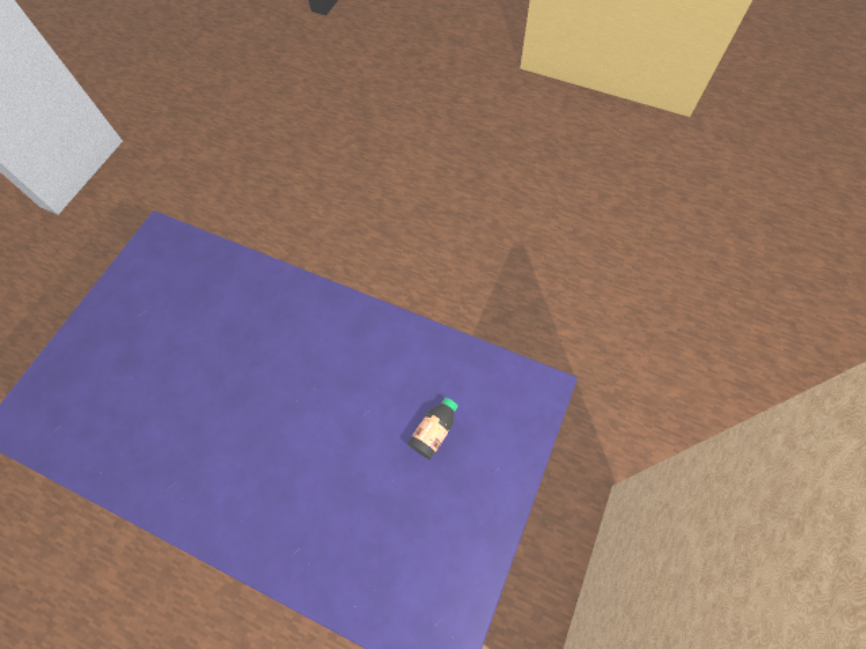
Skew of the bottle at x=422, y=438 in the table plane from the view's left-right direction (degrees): 56
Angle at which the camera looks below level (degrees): 66
